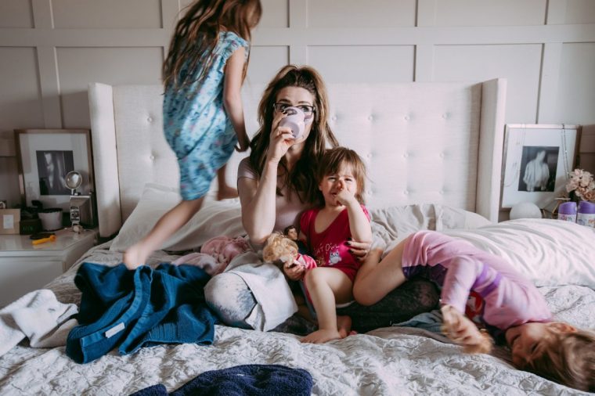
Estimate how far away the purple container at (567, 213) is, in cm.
188.0
